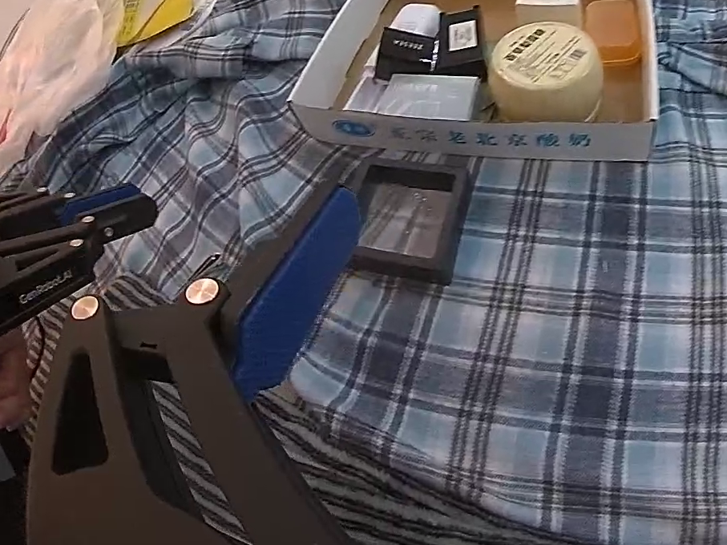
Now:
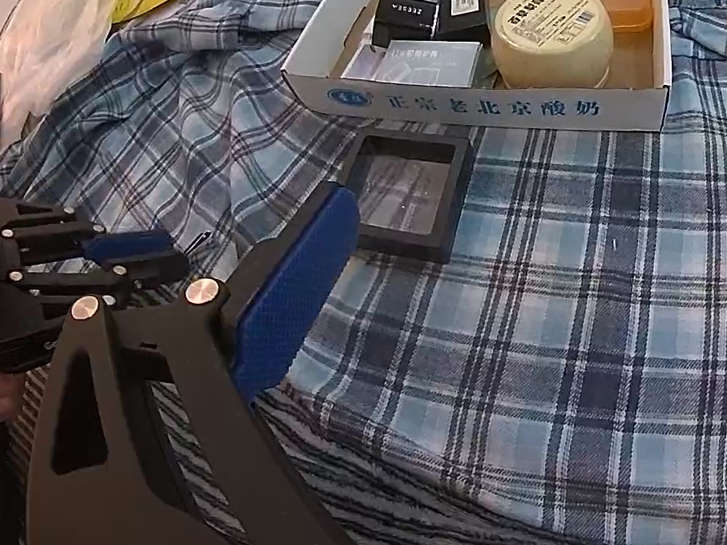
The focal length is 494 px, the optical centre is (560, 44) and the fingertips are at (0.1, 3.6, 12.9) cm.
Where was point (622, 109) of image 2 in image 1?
[612, 140]
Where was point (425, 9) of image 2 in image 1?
[425, 44]
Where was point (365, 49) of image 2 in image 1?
[368, 81]
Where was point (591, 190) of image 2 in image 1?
[583, 216]
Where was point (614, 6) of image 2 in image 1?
[604, 42]
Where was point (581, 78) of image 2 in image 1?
[573, 111]
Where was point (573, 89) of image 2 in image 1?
[566, 122]
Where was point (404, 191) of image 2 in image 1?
[407, 217]
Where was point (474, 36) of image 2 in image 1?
[472, 71]
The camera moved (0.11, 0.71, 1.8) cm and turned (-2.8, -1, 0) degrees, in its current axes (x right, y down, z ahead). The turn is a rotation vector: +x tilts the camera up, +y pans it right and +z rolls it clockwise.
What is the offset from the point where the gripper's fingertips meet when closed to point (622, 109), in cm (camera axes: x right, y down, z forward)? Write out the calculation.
Same point in image 1: (612, 140)
Lens distortion: small
With the camera's turn undone = (612, 140) rotated by (2.8, 1, 0) degrees = (620, 115)
Disparity in y = 115 − 109 = 6 px, too small to triangulate
Depth by eye ≈ 26.6 cm
Right of the camera = (x − centre x) × depth / focal length = (622 − 560) × 26.6 / 494 = 3.3 cm
Down from the camera = (y − centre y) × depth / focal length = (109 − 44) × 26.6 / 494 = 3.5 cm
From the fingertips = (right, down, depth) − fingertips = (3.3, 3.5, 26.6) − (0.1, 3.6, 12.9) = (3.2, -0.1, 13.7) cm
Between the fingers? no
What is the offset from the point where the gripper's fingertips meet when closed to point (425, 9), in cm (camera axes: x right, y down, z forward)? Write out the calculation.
Same point in image 1: (425, 44)
Lens distortion: too large to triangulate
Depth by eye ≈ 31.7 cm
Right of the camera ≈ -8.9 cm
Down from the camera ≈ -2.3 cm
From the fingertips = (right, down, depth) − fingertips = (-8.9, -2.3, 31.7) − (0.1, 3.6, 12.9) = (-9.0, -5.9, 18.8) cm
Between the fingers? no
